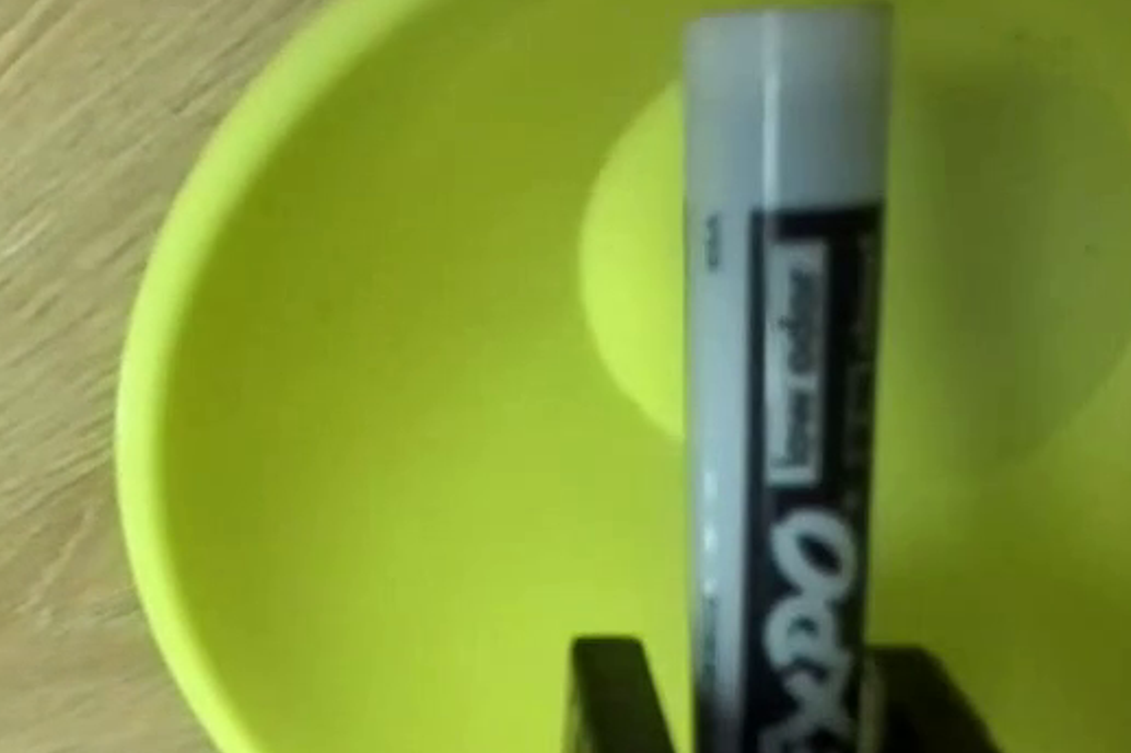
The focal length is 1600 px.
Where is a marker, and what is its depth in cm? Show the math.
Location: (784, 66)
Endpoints: (691, 511), (866, 516)
Span in pixels = sqrt((866 - 691)**2 + (516 - 511)**2) = 175 px
Real span ~ 1.5 cm
Depth = focal length * real span / span in pixels = 1600 * 1.5 / 175 = 13.7 cm
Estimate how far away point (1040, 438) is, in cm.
22.1
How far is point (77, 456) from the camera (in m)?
0.275
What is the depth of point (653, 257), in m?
0.228
